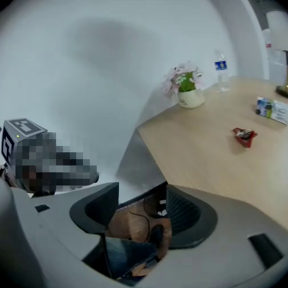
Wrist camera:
Any idea how far the surface at x=97, y=149 is from the surface at x=126, y=114? -> roughly 27.2 centimeters
closest to cam between the surface at x=97, y=149 and the surface at x=159, y=85? -> the surface at x=159, y=85
Compare the depth of the surface at x=132, y=86 and the surface at x=125, y=202. Which is farther? -> the surface at x=125, y=202
Straight-line distance, the surface at x=138, y=140 to the surface at x=159, y=85? -> roughly 33.7 centimeters
How far back from the lens is the surface at x=88, y=138? -> roughly 44.1 centimeters
Please compare the surface at x=126, y=114 and the surface at x=138, y=140 and say which is nearer to the camera. -> the surface at x=126, y=114
